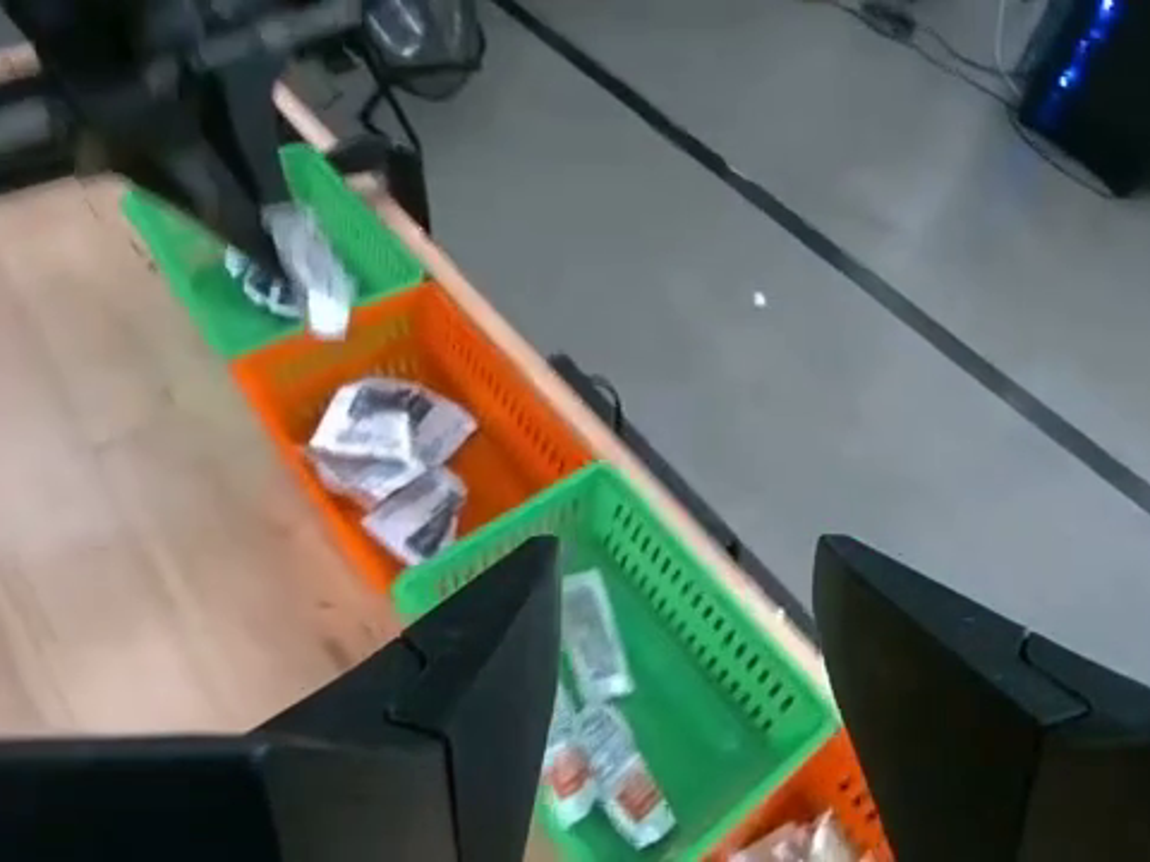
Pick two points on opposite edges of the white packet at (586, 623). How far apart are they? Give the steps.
Actual size ≈ 6.1 cm
Edge pixels: (572, 576), (609, 697)
Size in pixels = √((609 - 572)² + (697 - 576)²) = 127 px
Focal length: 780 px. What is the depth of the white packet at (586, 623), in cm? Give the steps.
Distance from the camera = focal length · actual size / size in pixels = 780 · 6.1 / 127 = 37.5 cm
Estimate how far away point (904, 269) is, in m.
1.937
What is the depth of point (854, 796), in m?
0.296
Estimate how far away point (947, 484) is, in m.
1.531
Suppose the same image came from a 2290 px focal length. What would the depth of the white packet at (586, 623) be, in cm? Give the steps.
Distance from the camera = focal length · actual size / size in pixels = 2290 · 6.1 / 127 = 110.0 cm
